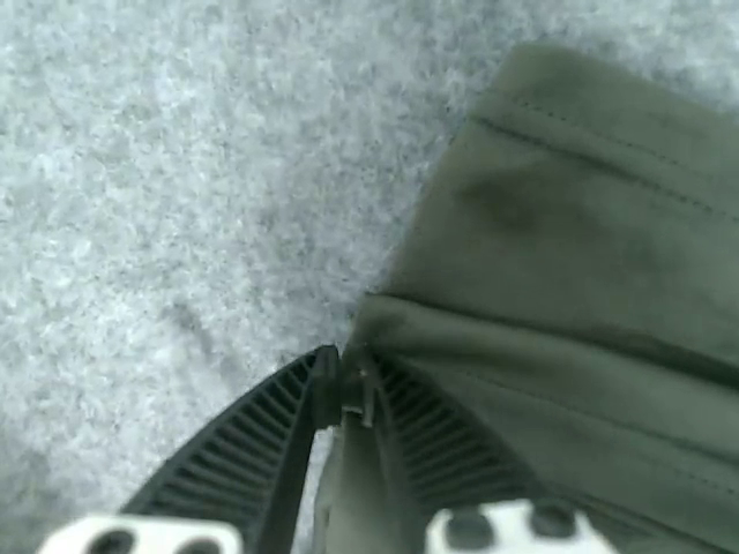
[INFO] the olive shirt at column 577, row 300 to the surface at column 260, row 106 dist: 8.7 cm
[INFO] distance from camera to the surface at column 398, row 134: 12.2 cm
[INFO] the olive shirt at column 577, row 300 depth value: 12.2 cm
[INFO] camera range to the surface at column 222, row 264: 12.8 cm
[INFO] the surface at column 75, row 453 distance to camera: 13.7 cm
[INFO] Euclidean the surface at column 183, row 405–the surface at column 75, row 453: 3.2 cm
